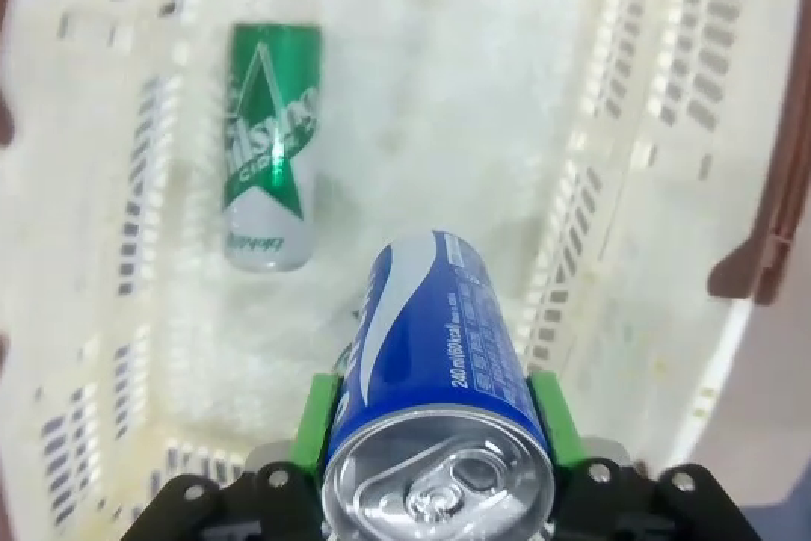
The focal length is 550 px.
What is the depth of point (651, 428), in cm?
17.6
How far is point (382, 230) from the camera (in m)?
0.332
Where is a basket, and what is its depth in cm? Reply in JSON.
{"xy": [576, 76], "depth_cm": 31.3}
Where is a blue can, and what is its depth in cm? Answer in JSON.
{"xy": [438, 484], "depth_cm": 11.1}
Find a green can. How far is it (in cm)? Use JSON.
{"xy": [274, 56], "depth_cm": 25.6}
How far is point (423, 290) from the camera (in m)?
0.161
